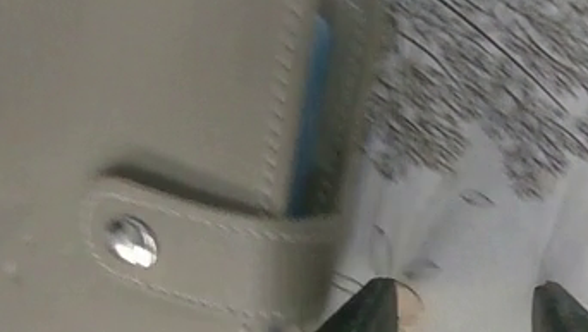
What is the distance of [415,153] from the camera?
5.76 inches

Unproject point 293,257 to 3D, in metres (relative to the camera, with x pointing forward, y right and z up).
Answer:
(0.138, 0.000, -0.017)

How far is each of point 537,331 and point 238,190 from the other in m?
0.063

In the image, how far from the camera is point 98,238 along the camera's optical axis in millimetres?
148

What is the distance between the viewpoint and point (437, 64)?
0.462 feet

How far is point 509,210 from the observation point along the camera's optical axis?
0.466 feet

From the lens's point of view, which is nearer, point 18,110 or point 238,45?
point 238,45

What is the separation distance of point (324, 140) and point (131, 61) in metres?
0.036

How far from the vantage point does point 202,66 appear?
13.5 cm

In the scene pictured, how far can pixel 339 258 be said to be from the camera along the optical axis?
15.7cm

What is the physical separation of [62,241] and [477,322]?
83 millimetres

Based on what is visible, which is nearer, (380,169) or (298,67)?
(298,67)

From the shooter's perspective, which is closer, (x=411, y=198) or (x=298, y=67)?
(x=298, y=67)

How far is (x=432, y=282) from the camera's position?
0.495ft

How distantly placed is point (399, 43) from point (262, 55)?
2.8 cm

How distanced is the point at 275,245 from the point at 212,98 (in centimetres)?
2.8

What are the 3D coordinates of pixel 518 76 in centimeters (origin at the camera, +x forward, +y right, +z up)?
(13.6, 4.2, 1.7)

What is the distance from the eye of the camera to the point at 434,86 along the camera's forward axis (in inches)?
5.60

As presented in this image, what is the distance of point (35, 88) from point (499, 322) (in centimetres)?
9.9

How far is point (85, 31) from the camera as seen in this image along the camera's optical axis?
142mm

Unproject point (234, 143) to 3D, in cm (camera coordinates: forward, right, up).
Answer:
(13.5, -1.0, 0.4)
